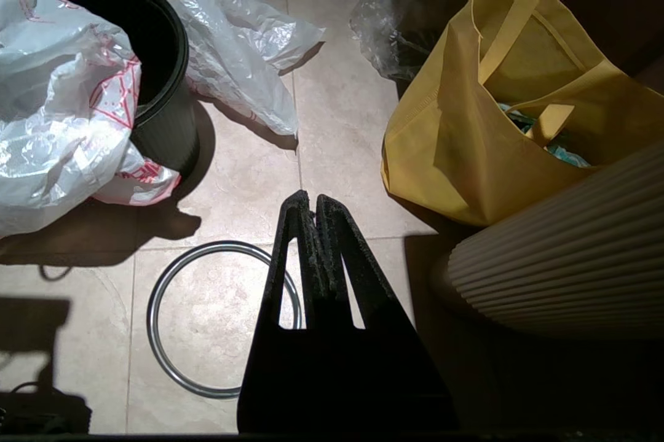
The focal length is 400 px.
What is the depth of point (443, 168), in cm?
63.1
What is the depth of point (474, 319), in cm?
64.1
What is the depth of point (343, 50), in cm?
84.2
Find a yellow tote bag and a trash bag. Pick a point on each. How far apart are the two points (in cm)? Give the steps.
Yellow tote bag: at (517, 57), depth: about 49.8 cm
Trash bag: at (249, 42), depth: about 74.1 cm
Difference across the image: about 38.3 cm
Depth difference = 74.1 - 49.8 = 24.3 cm
Total distance = sqrt(difference across the image^2 + depth difference^2) = sqrt(38.3^2 + 24.3^2) = 45.4 cm
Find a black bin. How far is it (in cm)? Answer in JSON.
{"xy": [165, 140], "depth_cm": 55.3}
